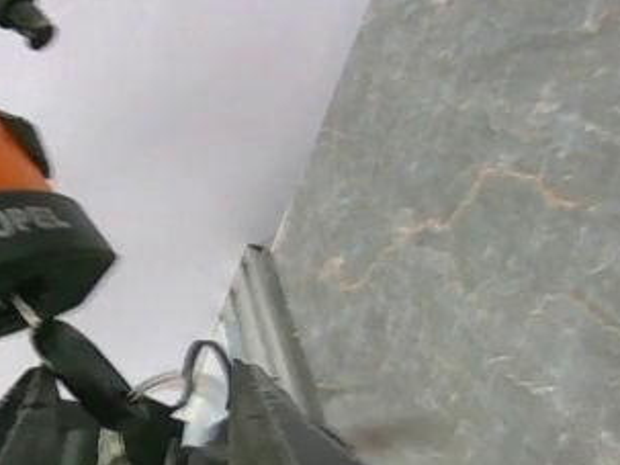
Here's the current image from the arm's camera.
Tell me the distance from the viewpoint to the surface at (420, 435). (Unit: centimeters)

Roughly 40.1 cm from the viewpoint.

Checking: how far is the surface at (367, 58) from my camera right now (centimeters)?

62.5 cm from the camera.

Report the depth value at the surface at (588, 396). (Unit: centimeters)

30.5 cm.

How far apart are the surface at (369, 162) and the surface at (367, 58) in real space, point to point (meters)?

~0.100 m

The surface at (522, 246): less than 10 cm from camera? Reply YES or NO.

NO

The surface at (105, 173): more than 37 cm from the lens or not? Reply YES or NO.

YES

